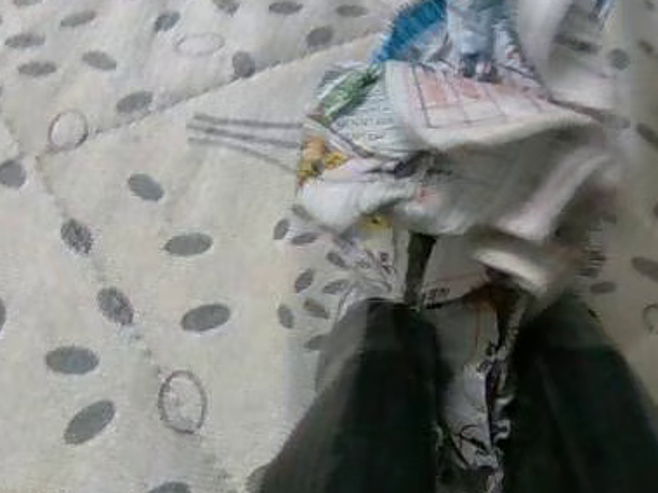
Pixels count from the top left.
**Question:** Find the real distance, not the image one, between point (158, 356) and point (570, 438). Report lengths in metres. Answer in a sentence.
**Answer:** Going straight from point (158, 356) to point (570, 438) covers 0.076 meters.

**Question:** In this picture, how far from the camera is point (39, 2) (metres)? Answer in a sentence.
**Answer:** The image puts point (39, 2) at a depth of 0.180 meters.

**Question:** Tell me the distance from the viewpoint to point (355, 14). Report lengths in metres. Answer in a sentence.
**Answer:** Seen from the camera, point (355, 14) lies at a depth of 0.180 meters.

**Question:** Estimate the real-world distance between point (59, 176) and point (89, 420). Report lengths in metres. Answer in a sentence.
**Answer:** The distance of point (59, 176) from point (89, 420) is about 0.055 meters.

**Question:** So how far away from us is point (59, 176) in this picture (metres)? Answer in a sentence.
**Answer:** Point (59, 176) appears at a camera distance of 0.146 meters.

